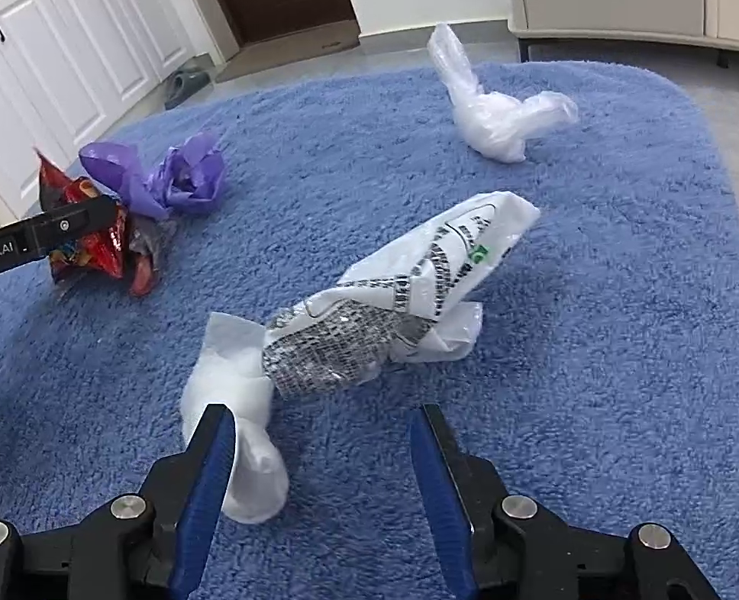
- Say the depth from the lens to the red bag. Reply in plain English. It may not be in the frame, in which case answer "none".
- Approximately 235 mm.
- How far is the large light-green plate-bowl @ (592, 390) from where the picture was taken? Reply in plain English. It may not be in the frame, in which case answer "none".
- none
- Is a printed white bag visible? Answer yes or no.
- Yes.
